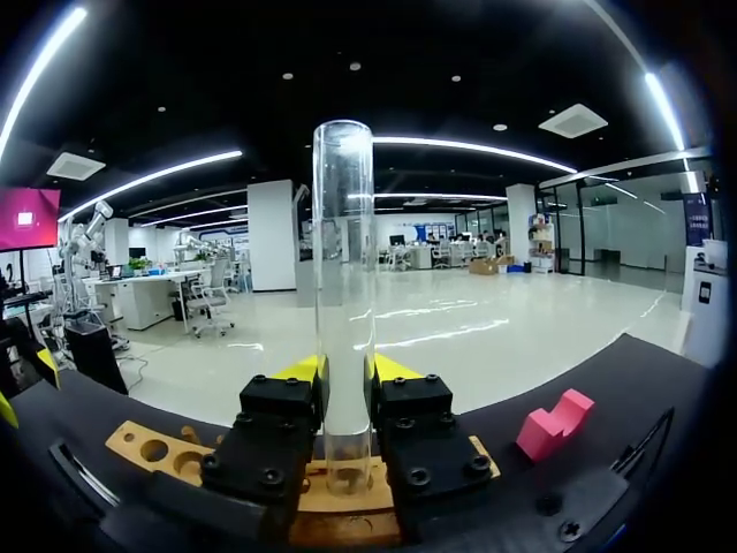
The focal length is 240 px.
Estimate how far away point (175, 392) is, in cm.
126.5
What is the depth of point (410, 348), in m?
2.115
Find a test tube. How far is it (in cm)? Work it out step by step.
Position in the image: (343, 235)
Opposite edges: (316, 308), (373, 306)
Size in pixels = sqrt((373 - 316)^2 + (308 - 306)^2) = 57 px
Real size ≈ 2.3 cm
Depth = focal length * real size / size in pixels = 240 * 2.3 / 57 = 9.7 cm
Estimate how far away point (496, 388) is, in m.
1.318
